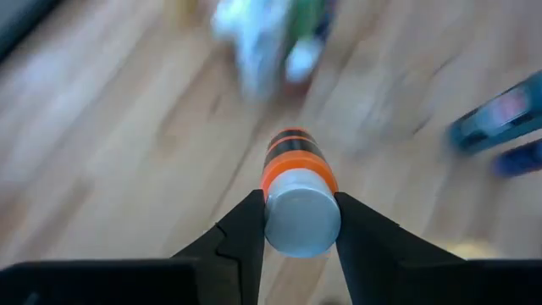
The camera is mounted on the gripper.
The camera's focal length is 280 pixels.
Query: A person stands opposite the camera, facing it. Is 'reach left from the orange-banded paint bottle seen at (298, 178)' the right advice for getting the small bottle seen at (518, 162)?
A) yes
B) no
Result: A)
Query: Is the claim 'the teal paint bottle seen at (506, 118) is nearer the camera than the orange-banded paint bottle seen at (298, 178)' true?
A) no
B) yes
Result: A)
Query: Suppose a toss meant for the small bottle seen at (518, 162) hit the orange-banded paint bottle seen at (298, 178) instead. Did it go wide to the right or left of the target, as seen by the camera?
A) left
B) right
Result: A)
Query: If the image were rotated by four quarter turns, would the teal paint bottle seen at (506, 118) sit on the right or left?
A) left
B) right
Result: B)
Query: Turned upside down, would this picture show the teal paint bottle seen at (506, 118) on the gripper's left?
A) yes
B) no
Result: A)
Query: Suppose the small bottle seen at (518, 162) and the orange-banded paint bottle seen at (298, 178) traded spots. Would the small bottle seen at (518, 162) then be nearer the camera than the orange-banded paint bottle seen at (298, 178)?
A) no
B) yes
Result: B)
